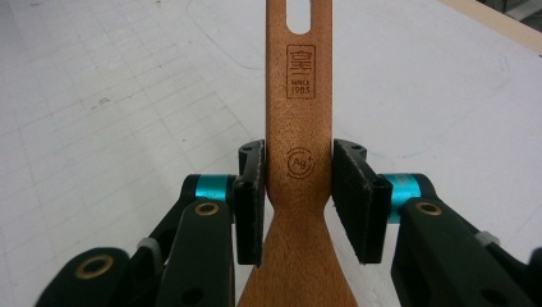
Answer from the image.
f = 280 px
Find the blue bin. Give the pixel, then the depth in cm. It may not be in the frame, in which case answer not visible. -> not visible
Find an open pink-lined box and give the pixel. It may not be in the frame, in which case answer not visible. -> not visible
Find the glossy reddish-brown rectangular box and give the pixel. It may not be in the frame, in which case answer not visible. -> not visible
The spatula at (299, 147) is how far from the surface at (390, 32) (cm)? It may not be in the frame, in which case answer not visible. -> ~24.1 cm
